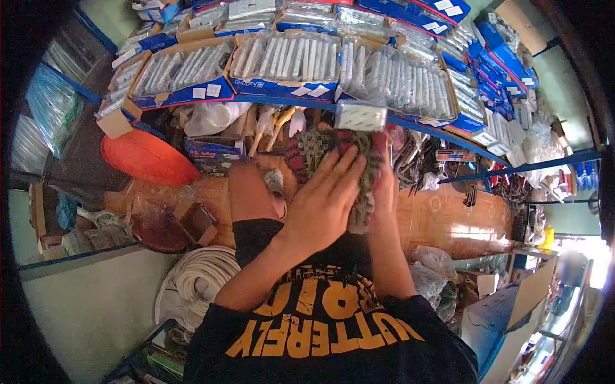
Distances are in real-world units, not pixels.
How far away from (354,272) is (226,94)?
0.517 m

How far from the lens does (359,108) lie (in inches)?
10.86

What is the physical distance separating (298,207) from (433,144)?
1.039 m

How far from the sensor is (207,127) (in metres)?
0.746

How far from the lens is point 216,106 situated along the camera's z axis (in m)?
0.659

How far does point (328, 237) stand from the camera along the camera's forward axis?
0.848ft

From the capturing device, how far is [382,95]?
1.086ft

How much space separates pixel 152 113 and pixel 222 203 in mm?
638

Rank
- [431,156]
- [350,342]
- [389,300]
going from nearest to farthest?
1. [350,342]
2. [389,300]
3. [431,156]

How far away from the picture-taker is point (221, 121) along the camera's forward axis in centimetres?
70.9

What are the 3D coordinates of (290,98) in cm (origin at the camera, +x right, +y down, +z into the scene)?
(-4.8, -20.6, 38.5)

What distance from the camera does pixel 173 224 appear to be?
0.885m

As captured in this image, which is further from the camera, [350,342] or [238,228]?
[238,228]

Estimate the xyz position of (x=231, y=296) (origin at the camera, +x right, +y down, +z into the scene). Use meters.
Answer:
(-0.150, 0.188, 0.307)

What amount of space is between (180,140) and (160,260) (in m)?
0.638

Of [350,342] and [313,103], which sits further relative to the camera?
[313,103]

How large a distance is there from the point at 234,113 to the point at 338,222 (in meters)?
0.683

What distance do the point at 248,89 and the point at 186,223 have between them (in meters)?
0.894

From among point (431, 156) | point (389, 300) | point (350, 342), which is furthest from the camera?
point (431, 156)

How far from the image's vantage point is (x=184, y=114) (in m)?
0.684

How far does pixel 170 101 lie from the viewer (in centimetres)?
32.9

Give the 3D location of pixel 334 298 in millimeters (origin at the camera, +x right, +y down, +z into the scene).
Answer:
(41, 198, 343)

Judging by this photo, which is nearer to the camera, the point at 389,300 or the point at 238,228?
the point at 389,300
